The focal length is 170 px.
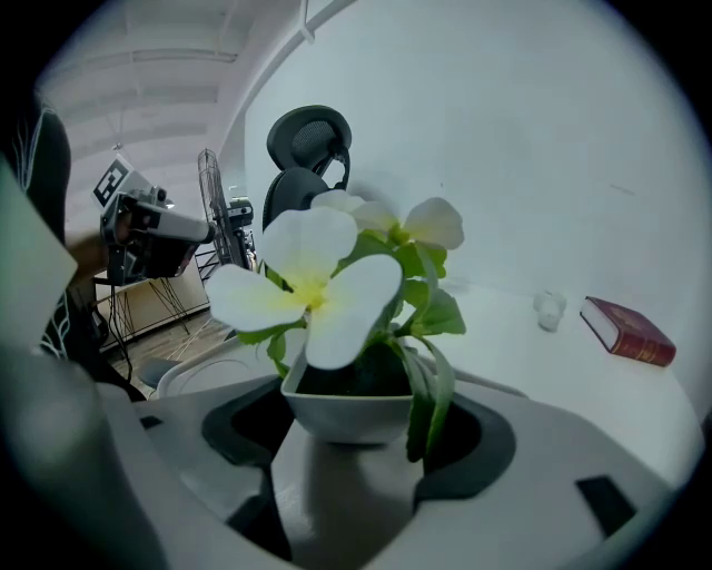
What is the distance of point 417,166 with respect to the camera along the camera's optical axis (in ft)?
1.281

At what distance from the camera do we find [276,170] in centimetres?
80.8

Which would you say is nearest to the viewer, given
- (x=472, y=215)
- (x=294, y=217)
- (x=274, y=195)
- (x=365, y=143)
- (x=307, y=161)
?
(x=294, y=217)

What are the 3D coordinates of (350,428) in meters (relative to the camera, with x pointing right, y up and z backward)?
(-0.003, -0.076, -0.075)

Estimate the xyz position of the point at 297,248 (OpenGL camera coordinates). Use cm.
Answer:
(-3.1, 2.0, -8.3)

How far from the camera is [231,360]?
0.158 m

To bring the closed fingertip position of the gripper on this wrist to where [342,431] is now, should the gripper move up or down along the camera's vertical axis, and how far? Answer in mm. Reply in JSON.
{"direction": "down", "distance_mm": 28}

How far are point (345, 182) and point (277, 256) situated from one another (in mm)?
371

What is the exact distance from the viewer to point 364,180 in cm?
51.0

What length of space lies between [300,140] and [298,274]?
0.336m

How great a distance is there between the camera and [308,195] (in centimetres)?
22.4

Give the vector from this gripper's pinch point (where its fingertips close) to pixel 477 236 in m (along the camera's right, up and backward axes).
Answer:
(0.302, 0.177, -0.245)

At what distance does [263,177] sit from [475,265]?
1282 millimetres

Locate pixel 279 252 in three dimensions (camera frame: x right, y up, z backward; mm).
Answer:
(-41, 18, -83)

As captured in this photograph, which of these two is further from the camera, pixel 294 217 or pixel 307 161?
pixel 307 161

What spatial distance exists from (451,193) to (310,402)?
1.603ft

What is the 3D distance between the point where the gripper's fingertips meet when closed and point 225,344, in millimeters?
172

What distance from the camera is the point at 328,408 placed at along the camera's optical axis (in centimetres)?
6.9

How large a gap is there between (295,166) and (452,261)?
1.410 feet

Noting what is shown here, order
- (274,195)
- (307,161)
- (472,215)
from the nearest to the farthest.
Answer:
(274,195) < (307,161) < (472,215)

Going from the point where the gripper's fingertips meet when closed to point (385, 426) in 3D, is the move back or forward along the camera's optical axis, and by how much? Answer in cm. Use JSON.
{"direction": "back", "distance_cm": 3.4}

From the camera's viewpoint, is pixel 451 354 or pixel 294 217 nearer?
pixel 294 217

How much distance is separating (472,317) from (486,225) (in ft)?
0.779

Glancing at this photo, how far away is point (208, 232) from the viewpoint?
15.7cm

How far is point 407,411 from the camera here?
66mm

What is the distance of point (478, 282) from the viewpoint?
37.9 cm

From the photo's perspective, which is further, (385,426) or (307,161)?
(307,161)
